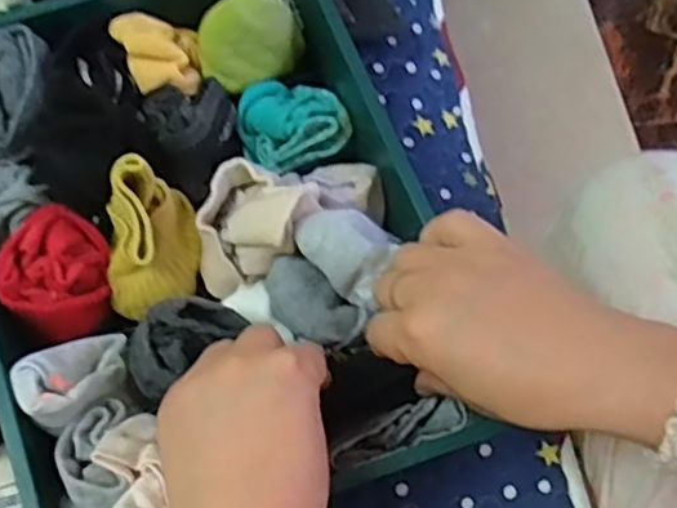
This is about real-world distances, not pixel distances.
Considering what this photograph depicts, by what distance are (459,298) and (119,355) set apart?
0.18 metres

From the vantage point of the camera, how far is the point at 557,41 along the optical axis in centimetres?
116.3

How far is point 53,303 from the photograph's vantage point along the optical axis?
0.38 metres

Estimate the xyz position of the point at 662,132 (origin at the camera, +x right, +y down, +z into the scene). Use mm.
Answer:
(428, -159, 1083)

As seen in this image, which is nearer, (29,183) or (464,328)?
(464,328)

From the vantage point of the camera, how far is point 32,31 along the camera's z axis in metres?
0.43

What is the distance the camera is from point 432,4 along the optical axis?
61.1 centimetres

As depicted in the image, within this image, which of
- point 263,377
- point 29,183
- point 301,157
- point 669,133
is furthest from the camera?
point 669,133

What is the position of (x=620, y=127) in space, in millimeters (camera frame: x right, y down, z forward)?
(374, -166, 1082)

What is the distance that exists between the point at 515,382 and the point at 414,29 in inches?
13.54

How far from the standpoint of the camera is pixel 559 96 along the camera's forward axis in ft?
3.72

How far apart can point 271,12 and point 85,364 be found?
21.5cm

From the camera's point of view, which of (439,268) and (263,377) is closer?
(263,377)

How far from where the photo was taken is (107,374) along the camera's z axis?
14.87 inches

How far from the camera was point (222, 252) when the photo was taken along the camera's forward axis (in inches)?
15.68

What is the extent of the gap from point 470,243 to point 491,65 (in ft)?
2.90

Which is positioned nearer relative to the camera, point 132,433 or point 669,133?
point 132,433

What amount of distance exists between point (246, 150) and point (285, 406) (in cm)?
20.1

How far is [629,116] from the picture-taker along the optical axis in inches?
43.19

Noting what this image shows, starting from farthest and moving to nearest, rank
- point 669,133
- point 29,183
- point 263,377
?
point 669,133, point 29,183, point 263,377

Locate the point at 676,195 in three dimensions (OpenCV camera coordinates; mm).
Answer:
(184, -31, 444)

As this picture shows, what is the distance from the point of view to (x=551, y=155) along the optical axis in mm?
1106

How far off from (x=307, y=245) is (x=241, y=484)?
0.14 metres
